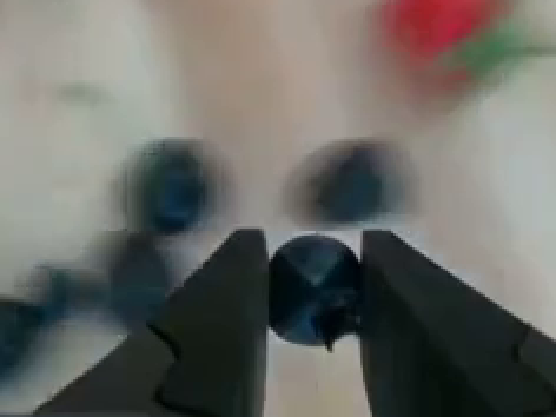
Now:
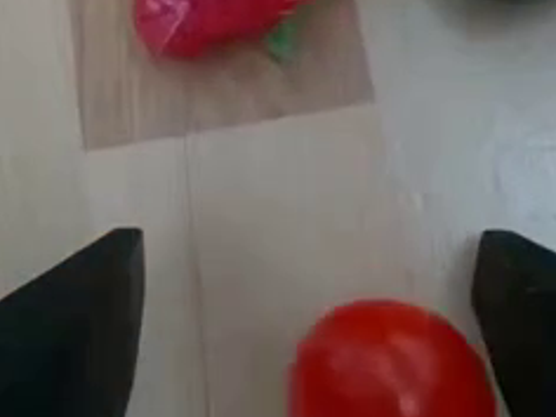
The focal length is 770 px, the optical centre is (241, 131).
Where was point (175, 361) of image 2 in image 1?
out of view
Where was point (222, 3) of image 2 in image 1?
out of view
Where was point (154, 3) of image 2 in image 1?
out of view
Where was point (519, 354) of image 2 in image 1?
on the gripper
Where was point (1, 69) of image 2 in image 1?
out of view
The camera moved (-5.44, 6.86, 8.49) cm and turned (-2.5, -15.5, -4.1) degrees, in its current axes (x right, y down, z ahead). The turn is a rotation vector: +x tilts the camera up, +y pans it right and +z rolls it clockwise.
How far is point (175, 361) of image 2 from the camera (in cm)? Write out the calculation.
In image 1: out of view, so can't triangulate
Estimated depth ≈ 10.8 cm
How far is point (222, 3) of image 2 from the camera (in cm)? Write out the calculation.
In image 1: out of view, so can't triangulate
Estimated depth ≈ 10.2 cm
